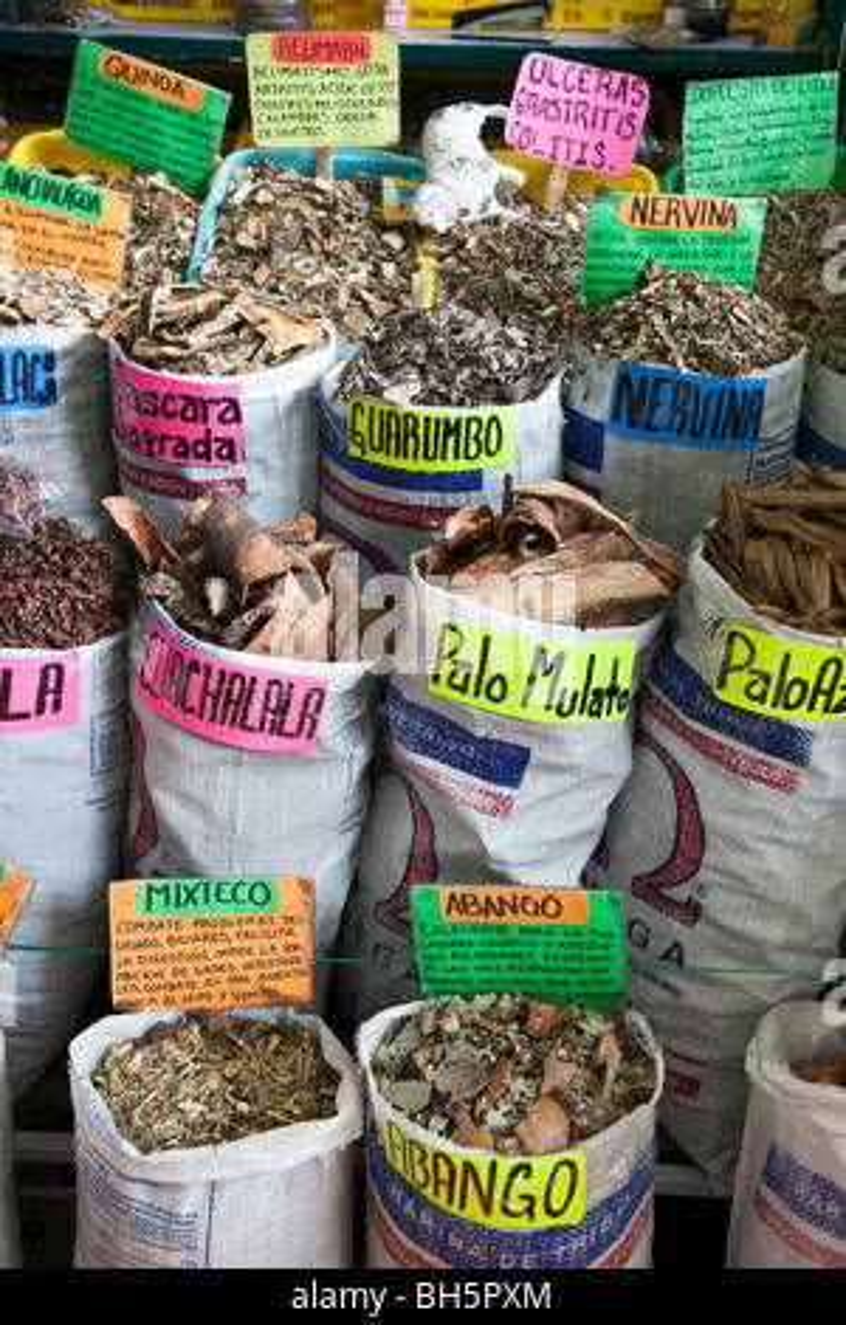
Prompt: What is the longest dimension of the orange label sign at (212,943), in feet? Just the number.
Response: 0.8

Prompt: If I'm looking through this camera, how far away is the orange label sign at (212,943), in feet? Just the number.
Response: 7.9

